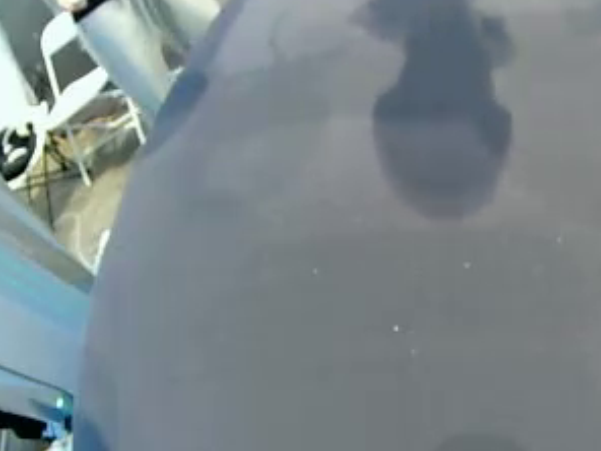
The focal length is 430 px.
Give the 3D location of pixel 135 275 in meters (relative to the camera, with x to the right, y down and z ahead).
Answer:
(-0.161, 0.036, 0.388)

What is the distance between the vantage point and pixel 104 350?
1.177 feet

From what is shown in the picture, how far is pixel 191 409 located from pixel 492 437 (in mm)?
211

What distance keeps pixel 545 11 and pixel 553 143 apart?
0.236m

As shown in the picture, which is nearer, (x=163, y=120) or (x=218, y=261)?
(x=218, y=261)

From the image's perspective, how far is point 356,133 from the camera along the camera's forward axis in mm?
371

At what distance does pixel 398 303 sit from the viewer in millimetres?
267

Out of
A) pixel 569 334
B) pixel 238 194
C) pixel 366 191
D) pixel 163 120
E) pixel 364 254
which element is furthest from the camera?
pixel 163 120

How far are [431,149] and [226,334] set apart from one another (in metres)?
0.211

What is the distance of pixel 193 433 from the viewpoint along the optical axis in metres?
0.278

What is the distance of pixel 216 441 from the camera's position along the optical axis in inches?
10.55

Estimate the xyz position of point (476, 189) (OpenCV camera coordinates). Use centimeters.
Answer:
(12.5, -2.9, 29.3)

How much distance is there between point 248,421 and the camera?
0.871 feet

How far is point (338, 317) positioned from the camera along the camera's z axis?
0.917ft

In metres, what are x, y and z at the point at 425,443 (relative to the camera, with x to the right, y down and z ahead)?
(0.067, 0.124, 0.213)

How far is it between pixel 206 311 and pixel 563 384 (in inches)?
10.29

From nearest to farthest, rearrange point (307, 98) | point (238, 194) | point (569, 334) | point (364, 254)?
point (569, 334), point (364, 254), point (238, 194), point (307, 98)

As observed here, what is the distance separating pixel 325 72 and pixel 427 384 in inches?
13.38

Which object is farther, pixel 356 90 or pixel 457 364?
pixel 356 90

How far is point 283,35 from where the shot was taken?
1.748 feet

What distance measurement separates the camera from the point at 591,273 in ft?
0.743

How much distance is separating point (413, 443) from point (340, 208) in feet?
0.594

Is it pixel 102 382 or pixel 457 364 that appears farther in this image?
pixel 102 382
